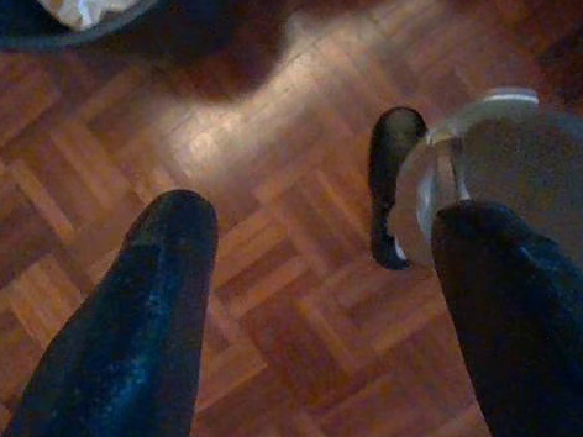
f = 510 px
Operator: The parquet floor at (264, 142): less than 100 cm from camera? Write 1 for yes and 0 for no.
Robot: 1
Operator: Tell me how far into the scene the spot at pixel (29, 315) sits, measured from the camera.
Robot: The spot at pixel (29, 315) sits about 69.6 cm away.
Operator: In this picture, how far from the camera is the spot at pixel (403, 130)?
Robot: The depth is 58.6 cm.
Operator: Check whether the spot at pixel (221, 401) lies at a greater depth than the spot at pixel (126, 243). Write 1 for yes and 0 for no.
Robot: 1
Operator: Looking at this photo, what's the depth of the spot at pixel (255, 362)?
Robot: About 67.9 cm.
Operator: Can you tell how far the spot at pixel (283, 89) is from the camera?
Robot: Roughly 62.1 cm from the viewpoint.
Operator: the spot at pixel (547, 305) further than 10 cm from cam
Write 1 for yes and 0 for no.
Robot: 0
